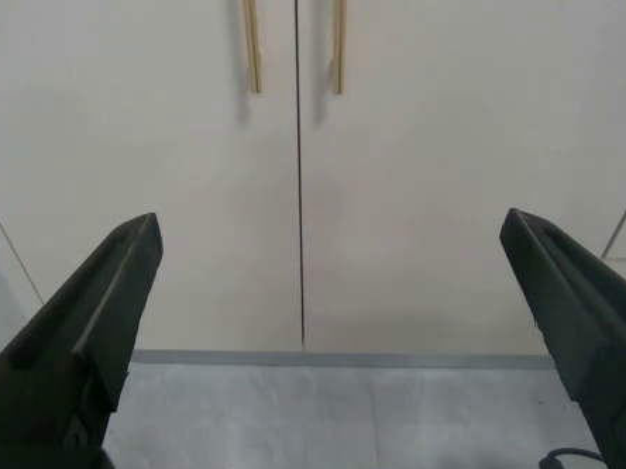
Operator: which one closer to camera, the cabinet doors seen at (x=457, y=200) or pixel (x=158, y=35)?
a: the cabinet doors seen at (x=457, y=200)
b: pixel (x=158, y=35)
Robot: b: pixel (x=158, y=35)
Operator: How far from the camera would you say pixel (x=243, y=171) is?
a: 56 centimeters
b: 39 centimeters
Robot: a: 56 centimeters
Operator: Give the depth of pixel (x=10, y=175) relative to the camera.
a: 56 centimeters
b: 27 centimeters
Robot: a: 56 centimeters
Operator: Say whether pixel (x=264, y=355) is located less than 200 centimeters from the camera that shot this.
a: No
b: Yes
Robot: b: Yes
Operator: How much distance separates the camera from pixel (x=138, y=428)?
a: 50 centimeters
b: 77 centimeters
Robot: b: 77 centimeters
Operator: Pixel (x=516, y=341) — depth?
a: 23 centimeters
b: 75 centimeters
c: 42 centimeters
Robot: b: 75 centimeters
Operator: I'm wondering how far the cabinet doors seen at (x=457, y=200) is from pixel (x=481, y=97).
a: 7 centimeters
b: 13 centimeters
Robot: b: 13 centimeters
